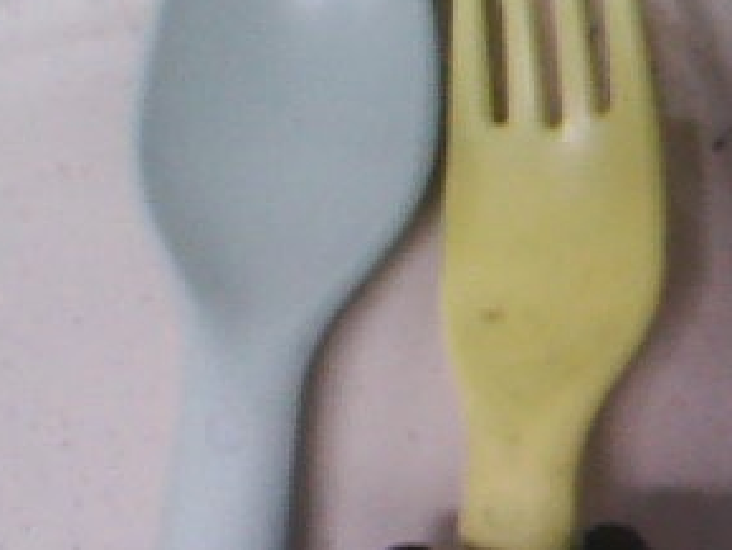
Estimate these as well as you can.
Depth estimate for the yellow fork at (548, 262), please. ~12.7 cm
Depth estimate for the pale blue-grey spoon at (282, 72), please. ~13.5 cm
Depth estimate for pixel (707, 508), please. ~13.1 cm
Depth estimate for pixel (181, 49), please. ~13.9 cm
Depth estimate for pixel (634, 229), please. ~12.7 cm
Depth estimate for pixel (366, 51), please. ~13.6 cm
